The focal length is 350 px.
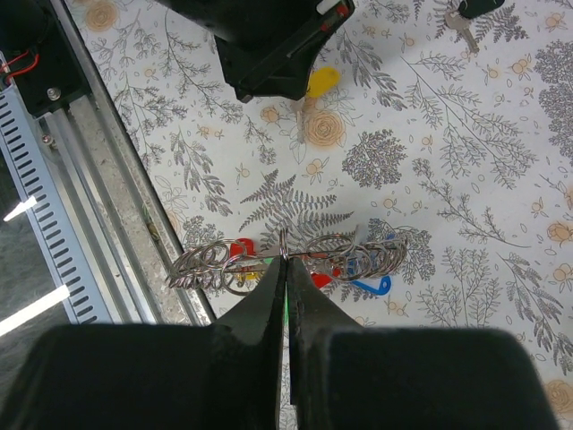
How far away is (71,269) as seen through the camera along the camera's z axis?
356 millimetres

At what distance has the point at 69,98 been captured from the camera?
0.378 meters

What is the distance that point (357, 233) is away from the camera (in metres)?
0.334

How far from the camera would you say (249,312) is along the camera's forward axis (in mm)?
86

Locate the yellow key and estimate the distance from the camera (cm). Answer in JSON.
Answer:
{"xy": [322, 81], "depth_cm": 35.8}

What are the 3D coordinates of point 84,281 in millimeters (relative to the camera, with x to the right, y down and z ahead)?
(-208, 64, 352)

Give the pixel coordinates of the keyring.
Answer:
[358,255]

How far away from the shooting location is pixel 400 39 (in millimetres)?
358

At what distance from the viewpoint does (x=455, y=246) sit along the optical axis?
0.324 m

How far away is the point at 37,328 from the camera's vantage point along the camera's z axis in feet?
1.148

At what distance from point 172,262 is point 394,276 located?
215 millimetres

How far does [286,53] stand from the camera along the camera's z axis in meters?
0.226

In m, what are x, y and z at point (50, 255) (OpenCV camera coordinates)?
(-0.248, 0.038, 0.360)

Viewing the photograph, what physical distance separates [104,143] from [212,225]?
152 millimetres

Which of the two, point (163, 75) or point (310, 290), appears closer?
point (310, 290)

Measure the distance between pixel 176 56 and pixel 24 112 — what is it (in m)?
0.182

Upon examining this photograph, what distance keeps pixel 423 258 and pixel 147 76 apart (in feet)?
1.128
